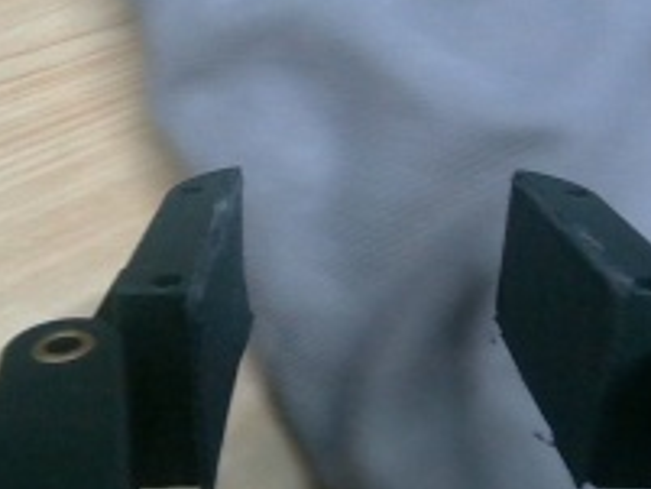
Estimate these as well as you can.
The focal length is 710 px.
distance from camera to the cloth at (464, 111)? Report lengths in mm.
Depth: 124mm.
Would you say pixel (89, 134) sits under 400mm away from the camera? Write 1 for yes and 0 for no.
1
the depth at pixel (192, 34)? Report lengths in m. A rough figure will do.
It's roughly 0.14m from the lens.
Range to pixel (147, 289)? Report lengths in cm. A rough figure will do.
About 7cm from the camera.
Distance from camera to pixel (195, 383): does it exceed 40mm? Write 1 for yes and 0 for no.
1
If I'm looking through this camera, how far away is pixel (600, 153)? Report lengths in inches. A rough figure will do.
It's about 5in away.
